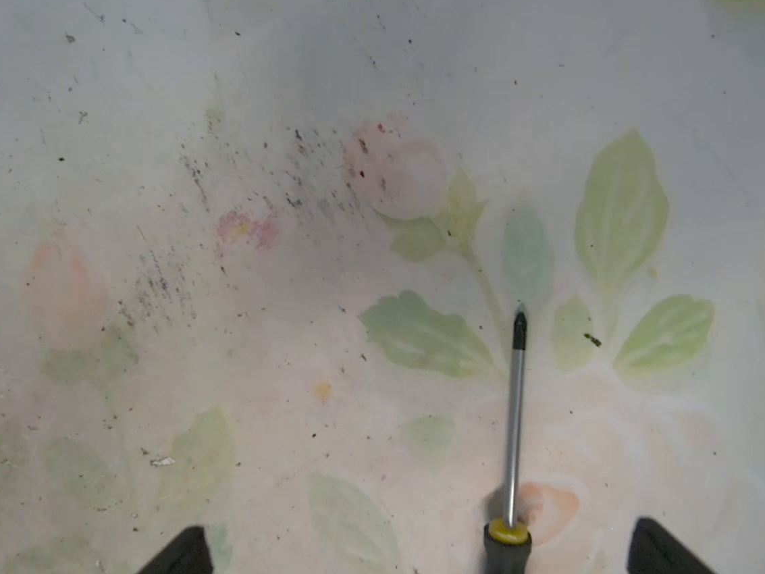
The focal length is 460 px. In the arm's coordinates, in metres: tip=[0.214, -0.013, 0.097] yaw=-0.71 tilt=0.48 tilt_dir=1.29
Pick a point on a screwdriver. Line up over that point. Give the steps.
Screwdriver: at (508, 549)
Going straight down, the gripper lands at: (451, 407)
Gap right in the image ≈ 0.021 m
Gap up in the image ≈ -0.041 m
Image right, in the arm's axes = (cos(yaw), sin(yaw)) = (cos(-0.71), sin(-0.71)) = (0.758, -0.652)
Image up, in the arm's axes = (-sin(yaw), cos(yaw)) = (0.652, 0.758)
Move = gap right * image right + gap up * image up = 0.021 * (0.758, -0.652) + (-0.041) * (0.652, 0.758) = (-0.011, -0.045) m
New position = tip + move = (0.214, -0.013) + (-0.011, -0.045) = (0.203, -0.058) m
Distance to move = sqrt((-0.011)^2 + (-0.045)^2) = 0.046 m
Lined up to begin with (within 0.02 m)? 0.046 >= 0.02, so no
